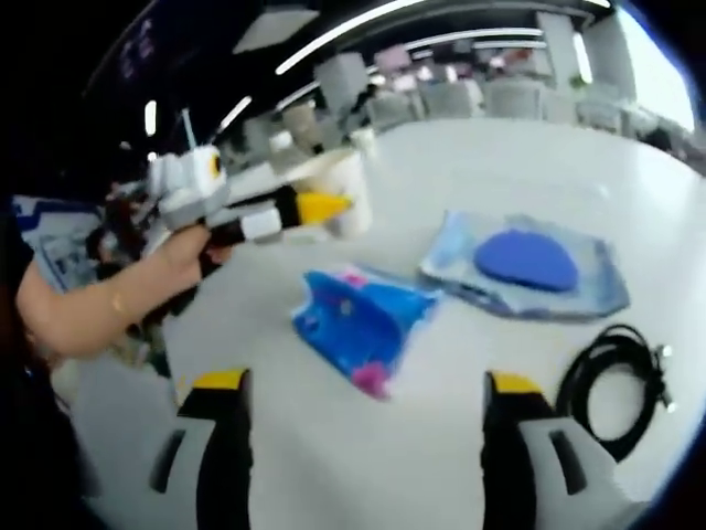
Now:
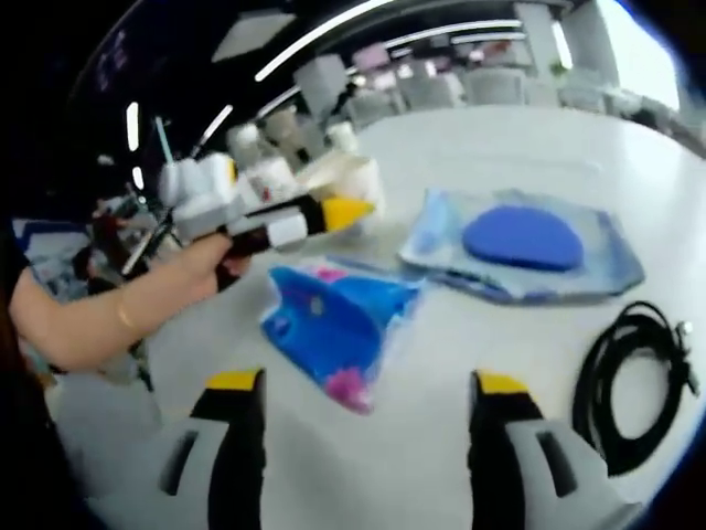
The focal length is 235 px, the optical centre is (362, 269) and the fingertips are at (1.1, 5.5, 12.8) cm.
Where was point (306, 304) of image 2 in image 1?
[336, 305]
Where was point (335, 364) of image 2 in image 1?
[361, 359]
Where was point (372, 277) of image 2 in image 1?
[394, 285]
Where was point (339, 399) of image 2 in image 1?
[364, 389]
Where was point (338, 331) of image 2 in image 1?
[363, 330]
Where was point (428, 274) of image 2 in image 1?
[444, 287]
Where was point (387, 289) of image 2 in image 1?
[407, 297]
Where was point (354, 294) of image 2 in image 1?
[381, 300]
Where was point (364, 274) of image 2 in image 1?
[386, 282]
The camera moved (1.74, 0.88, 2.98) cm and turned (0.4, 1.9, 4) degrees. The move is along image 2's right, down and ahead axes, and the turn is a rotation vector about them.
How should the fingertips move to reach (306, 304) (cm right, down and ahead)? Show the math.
In image 1: (336, 305)
Lens distortion: small
Corrected for the turn = (336, 305) rotated by (-0.4, -1.9, -4) degrees = (331, 309)
Disparity in x = 331 - 306 = 25 px
Pixels from centre = 331 - 362 = -31 px
Depth = (focal length * move right - pixels from centre * move ahead) / disparity = (235 * 1.74 - (-31) * 2.98) / 25 = (408.9 - (-92.38)) / 25 = 501.28 / 25 = 20.1 cm
Right of the camera = (x - centre x) * depth / focal length = (306 - 362) * 20.1 / 235 = -4.8 cm
Down from the camera = (y - centre y) * depth / focal length = (304 - 269) * 20.1 / 235 = 3.0 cm
From the fingertips = (right, down, depth) - fingertips = (-4.8, 3.0, 20.1) - (1.1, 5.5, 12.8) = (-5.9, -2.5, 7.3) cm
Between the fingers? no
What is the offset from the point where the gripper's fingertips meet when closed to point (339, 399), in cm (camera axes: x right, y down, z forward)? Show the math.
In image 1: (364, 389)
Lens distortion: too large to triangulate
Depth ~ 13.8 cm
Right of the camera ~ -1.5 cm
Down from the camera ~ 8.6 cm
From the fingertips = (right, down, depth) - fingertips = (-1.5, 8.6, 13.8) - (1.1, 5.5, 12.8) = (-2.6, 3.1, 1.0) cm
Between the fingers? no
